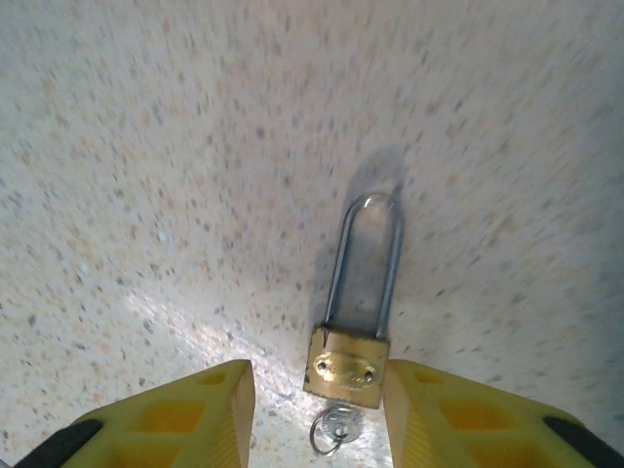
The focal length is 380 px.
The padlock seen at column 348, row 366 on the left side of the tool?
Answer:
nope
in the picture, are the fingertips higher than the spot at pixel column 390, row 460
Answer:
yep
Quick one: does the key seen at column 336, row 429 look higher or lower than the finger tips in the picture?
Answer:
lower
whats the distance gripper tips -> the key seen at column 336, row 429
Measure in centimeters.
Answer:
approximately 7.1 cm
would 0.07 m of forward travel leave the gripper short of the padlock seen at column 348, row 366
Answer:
nope
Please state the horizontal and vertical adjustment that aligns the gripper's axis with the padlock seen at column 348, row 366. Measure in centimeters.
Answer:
1.2 cm to the right; 3.4 cm down
